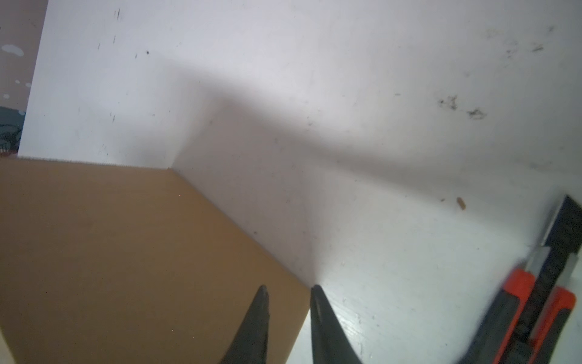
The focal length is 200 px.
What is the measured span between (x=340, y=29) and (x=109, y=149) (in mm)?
362

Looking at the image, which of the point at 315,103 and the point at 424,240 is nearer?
the point at 424,240

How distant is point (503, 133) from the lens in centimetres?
15.2

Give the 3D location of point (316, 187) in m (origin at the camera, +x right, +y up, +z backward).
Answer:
(0.026, -0.008, -0.200)

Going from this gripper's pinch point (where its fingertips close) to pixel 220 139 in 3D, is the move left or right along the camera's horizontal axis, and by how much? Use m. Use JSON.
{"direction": "left", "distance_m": 0.081}

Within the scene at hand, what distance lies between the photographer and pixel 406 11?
0.579 ft

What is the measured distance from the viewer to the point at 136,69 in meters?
0.30

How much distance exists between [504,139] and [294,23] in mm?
208

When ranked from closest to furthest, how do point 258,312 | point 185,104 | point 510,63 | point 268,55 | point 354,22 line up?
point 258,312 → point 510,63 → point 354,22 → point 268,55 → point 185,104

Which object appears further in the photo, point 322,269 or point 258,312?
point 322,269

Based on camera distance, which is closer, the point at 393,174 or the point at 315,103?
the point at 393,174

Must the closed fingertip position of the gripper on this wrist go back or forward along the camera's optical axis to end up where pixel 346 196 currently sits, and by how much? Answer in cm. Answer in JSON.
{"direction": "forward", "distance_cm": 9.6}

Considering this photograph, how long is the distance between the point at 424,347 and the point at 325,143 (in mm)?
181

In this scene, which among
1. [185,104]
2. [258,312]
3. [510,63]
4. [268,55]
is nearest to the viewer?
[258,312]

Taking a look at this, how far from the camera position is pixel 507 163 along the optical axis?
150 millimetres

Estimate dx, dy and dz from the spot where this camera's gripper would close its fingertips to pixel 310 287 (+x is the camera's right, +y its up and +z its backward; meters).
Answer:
(0.020, -0.049, -0.106)

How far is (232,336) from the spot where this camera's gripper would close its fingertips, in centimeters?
5.6

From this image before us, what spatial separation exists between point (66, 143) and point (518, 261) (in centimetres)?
61.2

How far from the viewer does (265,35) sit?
0.23 meters

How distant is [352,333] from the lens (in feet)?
0.61

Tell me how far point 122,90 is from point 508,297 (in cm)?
48.6

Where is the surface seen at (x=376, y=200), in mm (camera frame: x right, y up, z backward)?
(77, -18, -181)

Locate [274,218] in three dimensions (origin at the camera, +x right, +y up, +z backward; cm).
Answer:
(-1.6, -3.9, -21.5)

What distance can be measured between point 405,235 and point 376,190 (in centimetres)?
4.2

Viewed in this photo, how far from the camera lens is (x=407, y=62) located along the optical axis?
0.17 meters

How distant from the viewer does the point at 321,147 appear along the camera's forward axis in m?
0.20

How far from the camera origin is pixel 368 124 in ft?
0.61
